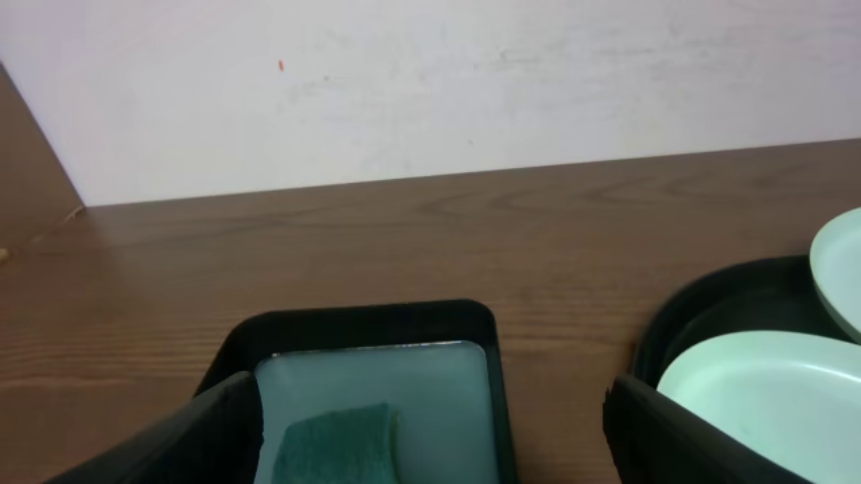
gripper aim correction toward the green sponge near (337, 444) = 5.5 cm left and 13.6 cm down
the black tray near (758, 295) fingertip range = 35.3 cm
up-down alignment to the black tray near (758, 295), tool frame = 11.3 cm down
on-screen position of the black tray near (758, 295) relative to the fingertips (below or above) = above
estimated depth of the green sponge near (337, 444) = 24.4 cm
